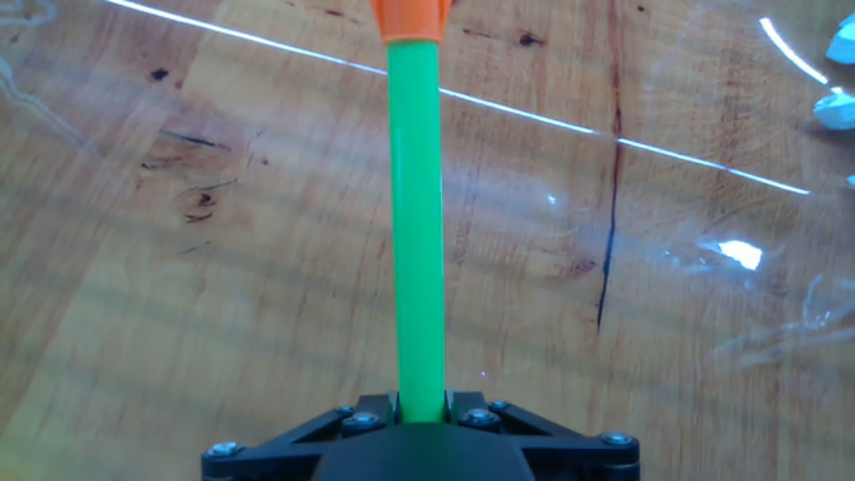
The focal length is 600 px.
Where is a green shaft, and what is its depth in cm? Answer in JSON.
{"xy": [414, 58], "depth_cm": 13.9}
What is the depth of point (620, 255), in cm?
35.1
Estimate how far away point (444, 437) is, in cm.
11.7
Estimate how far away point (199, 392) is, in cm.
30.2
